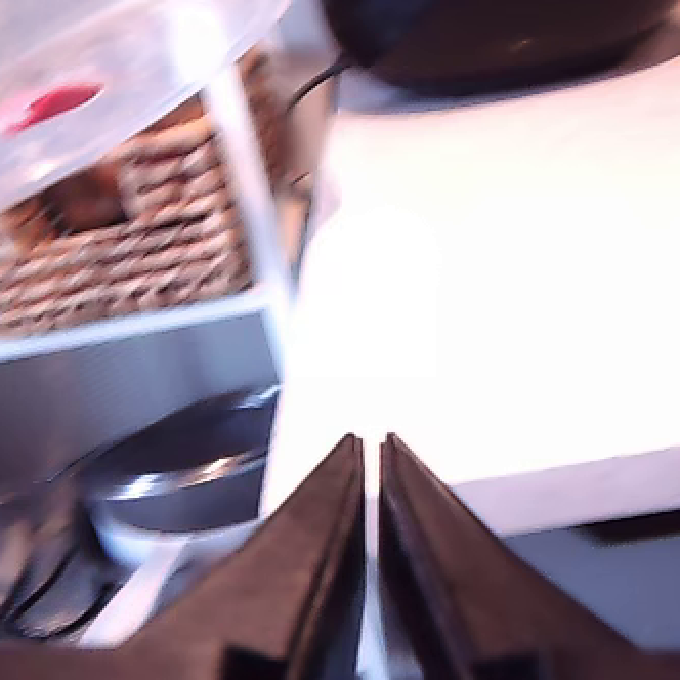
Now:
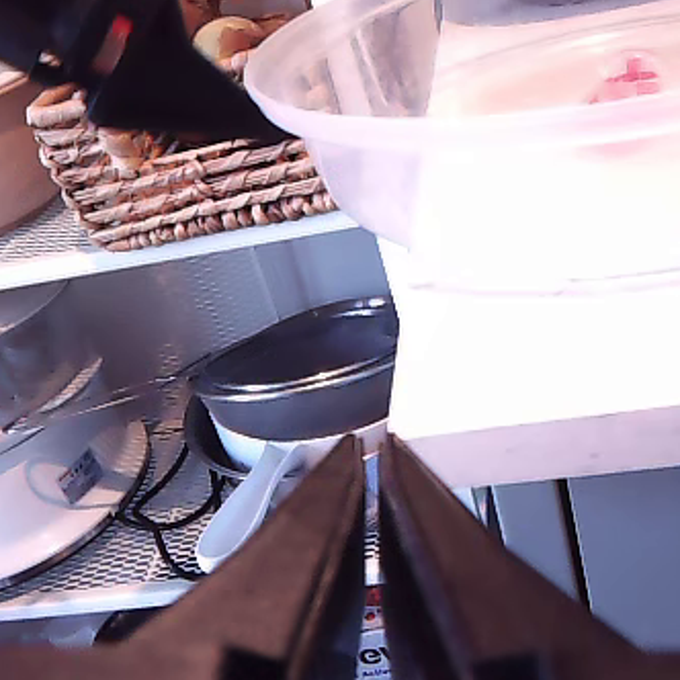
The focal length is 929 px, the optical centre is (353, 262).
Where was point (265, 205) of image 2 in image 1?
[159, 289]
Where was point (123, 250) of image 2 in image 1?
[9, 338]
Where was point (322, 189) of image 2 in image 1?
[217, 272]
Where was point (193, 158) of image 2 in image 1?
[86, 242]
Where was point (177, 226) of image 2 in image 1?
[67, 311]
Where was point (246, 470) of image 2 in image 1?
[131, 572]
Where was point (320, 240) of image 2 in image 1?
[213, 328]
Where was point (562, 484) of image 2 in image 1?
hidden
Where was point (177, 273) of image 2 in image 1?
[64, 365]
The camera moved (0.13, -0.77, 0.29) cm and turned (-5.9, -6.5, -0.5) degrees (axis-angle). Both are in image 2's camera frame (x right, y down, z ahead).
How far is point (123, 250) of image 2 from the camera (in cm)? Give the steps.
In image 1: (9, 338)
Lens distortion: small
With the camera's turn undone = (9, 338) rotated by (5.9, 6.5, 0.5) degrees = (125, 239)
Disparity in y = 239 - 250 = -11 px
Pixels from centre = 239 - 262 = -23 px
Depth = (focal length * move down - pixels from centre * move ahead) / disparity = (929 * (-0.77) - (-23) * 0.29) / (-11) = (-715.33 - (-6.67)) / (-11) = -708.66 / (-11) = 64.4 cm
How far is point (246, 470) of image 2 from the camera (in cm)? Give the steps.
In image 1: (131, 572)
Lens distortion: small
With the camera's turn undone = (131, 572) rotated by (5.9, 6.5, 0.5) degrees = (242, 462)
Disparity in y = 462 - 470 = -8 px, too small to triangulate
Depth ~ 78.4 cm
